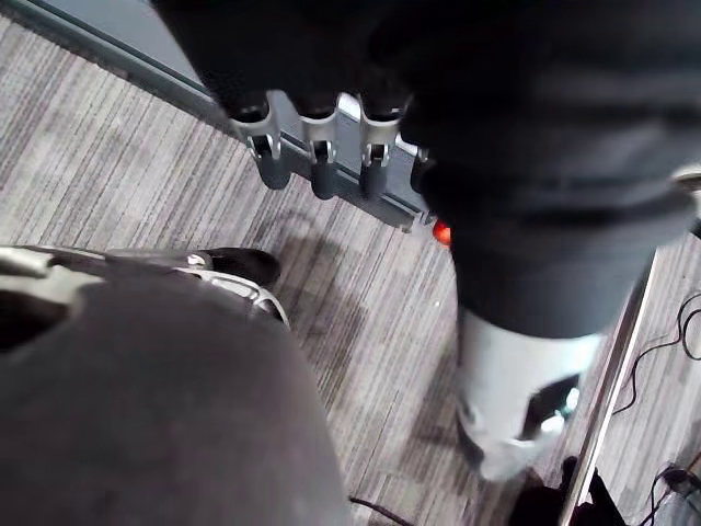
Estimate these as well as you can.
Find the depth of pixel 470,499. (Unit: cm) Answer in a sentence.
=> It's roughly 69.4cm from the lens.
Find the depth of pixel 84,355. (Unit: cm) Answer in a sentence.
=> It's roughly 11.7cm from the lens.
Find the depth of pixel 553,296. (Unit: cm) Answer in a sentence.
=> It's roughly 6.7cm from the lens.
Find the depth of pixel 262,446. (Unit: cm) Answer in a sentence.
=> It's roughly 12.2cm from the lens.
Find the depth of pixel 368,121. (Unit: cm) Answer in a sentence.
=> It's roughly 13.6cm from the lens.
